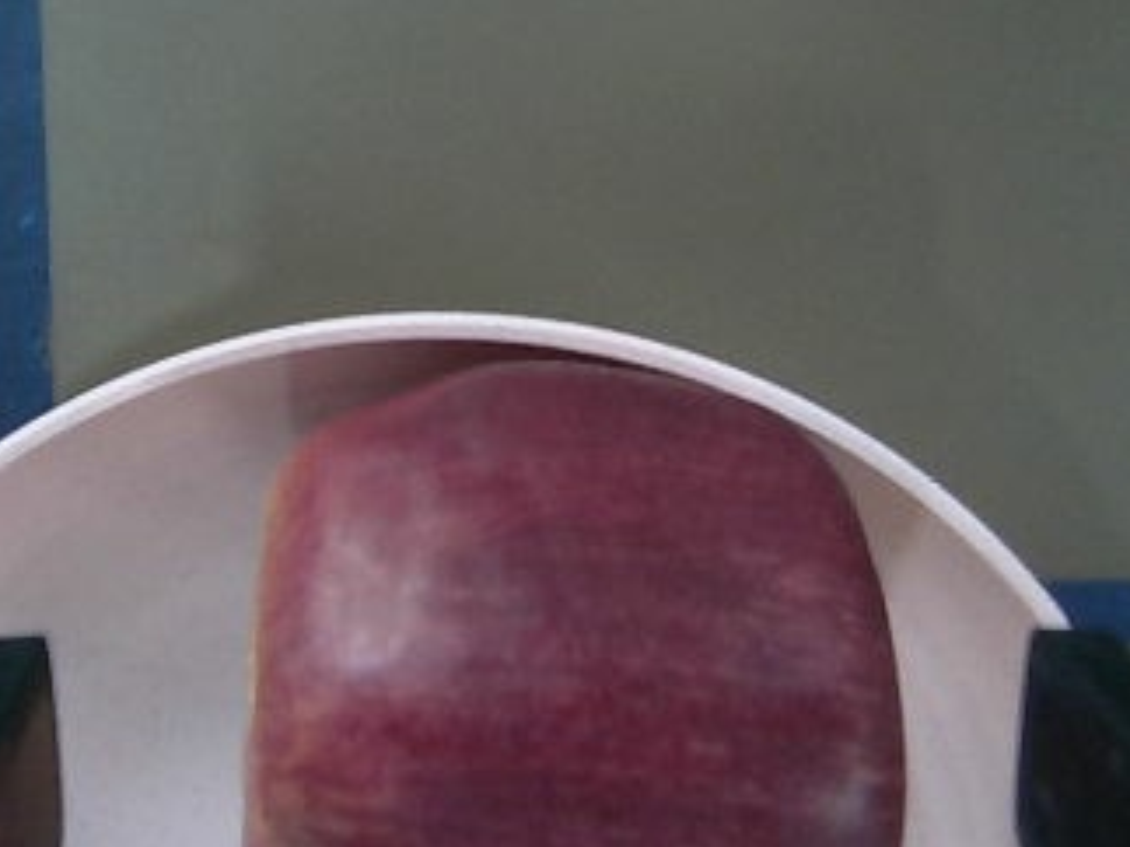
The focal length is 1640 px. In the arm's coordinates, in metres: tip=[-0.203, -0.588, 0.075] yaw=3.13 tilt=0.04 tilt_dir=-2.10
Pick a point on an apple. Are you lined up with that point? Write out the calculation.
Apple: pixel (575, 698)
Where the gripper would land: (534, 684)
Offset right in the image ~ 0.004 m
Offset up in the image ~ 0.001 m
Image right, in the arm's axes = (cos(yaw), sin(yaw)) = (cos(3.13), sin(3.13)) = (-1.000, 0.012)
Image up, in the arm's axes = (-sin(yaw), cos(yaw)) = (-0.012, -1.000)
Move = offset right * image right + offset up * image up = 0.004 * (-1.000, 0.012) + 0.001 * (-0.012, -1.000) = (-0.004, -0.001) m
New position = tip + move = (-0.203, -0.588) + (-0.004, -0.001) = (-0.207, -0.589) m
Length of the move = sqrt((-0.004)**2 + (-0.001)**2) = 0.004 m
Lined up (within 0.02 m)? 0.004 < 0.02, so yes
